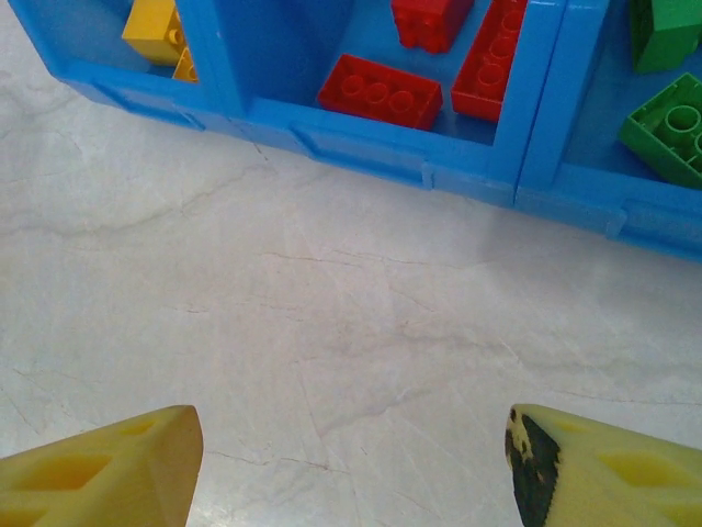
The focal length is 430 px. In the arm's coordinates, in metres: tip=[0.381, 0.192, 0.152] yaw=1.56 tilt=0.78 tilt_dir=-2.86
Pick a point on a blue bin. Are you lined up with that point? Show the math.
Blue bin: at (581, 180)
Going straight down, the gripper lands at: (427, 403)
Offset right in the picture ≈ 0.072 m
Offset up in the picture ≈ 0.085 m
Picture right, in the arm's axes = (cos(yaw), sin(yaw)) = (cos(1.56), sin(1.56)) = (0.011, 1.000)
Picture up, in the arm's axes = (-sin(yaw), cos(yaw)) = (-1.000, 0.011)
Move = offset right · picture right + offset up · picture up = 0.072 · (0.011, 1.000) + 0.085 · (-1.000, 0.011) = (-0.084, 0.073) m
Goal = tip + move = (0.381, 0.192) + (-0.084, 0.073) = (0.297, 0.265) m
Distance to move = √((-0.084)² + 0.073²) = 0.111 m
Lined up (within 0.02 m)? 0.111 ≥ 0.02, so no
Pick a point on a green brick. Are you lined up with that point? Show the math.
Green brick: at (661, 132)
Going straight down, the gripper lands at: (427, 403)
Offset right in the picture ≈ 0.117 m
Offset up in the picture ≈ 0.118 m
Picture right, in the arm's axes = (cos(yaw), sin(yaw)) = (cos(1.56), sin(1.56)) = (0.011, 1.000)
Picture up, in the arm's axes = (-sin(yaw), cos(yaw)) = (-1.000, 0.011)
Move = offset right · picture right + offset up · picture up = 0.117 · (0.011, 1.000) + 0.118 · (-1.000, 0.011) = (-0.117, 0.118) m
Goal = tip + move = (0.381, 0.192) + (-0.117, 0.118) = (0.264, 0.310) m
Distance to move = √((-0.117)² + 0.118²) = 0.166 m
Lined up (within 0.02 m)? 0.166 ≥ 0.02, so no
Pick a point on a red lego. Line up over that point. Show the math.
Red lego: at (364, 88)
Going straight down, the gripper lands at: (427, 403)
Offset right in the picture ≈ -0.022 m
Offset up in the picture ≈ 0.172 m
Picture right, in the arm's axes = (cos(yaw), sin(yaw)) = (cos(1.56), sin(1.56)) = (0.011, 1.000)
Picture up, in the arm's axes = (-sin(yaw), cos(yaw)) = (-1.000, 0.011)
Move = offset right · picture right + offset up · picture up = -0.022 · (0.011, 1.000) + 0.172 · (-1.000, 0.011) = (-0.172, -0.020) m
Goal = tip + move = (0.381, 0.192) + (-0.172, -0.020) = (0.209, 0.172) m
Distance to move = √((-0.172)² + (-0.020)²) = 0.173 m
Already lined up (within 0.02 m)? 0.173 ≥ 0.02, so no
